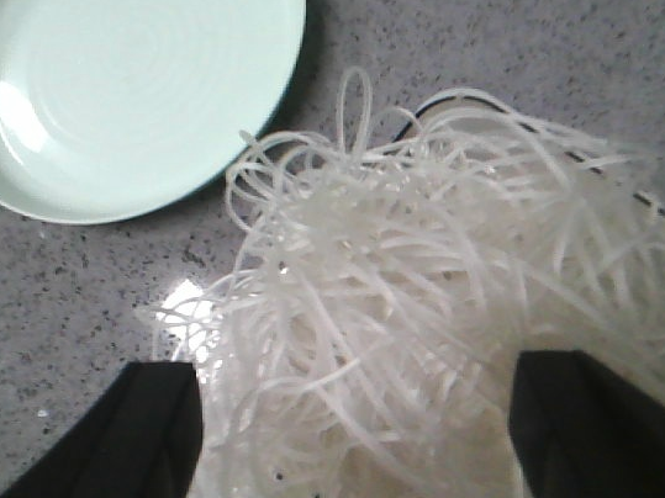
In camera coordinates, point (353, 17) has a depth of 0.27 metres.
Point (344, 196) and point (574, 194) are 0.07 metres apart.
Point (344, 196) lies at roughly 0.19 metres from the camera.
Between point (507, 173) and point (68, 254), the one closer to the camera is point (507, 173).
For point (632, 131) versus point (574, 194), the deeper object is point (632, 131).
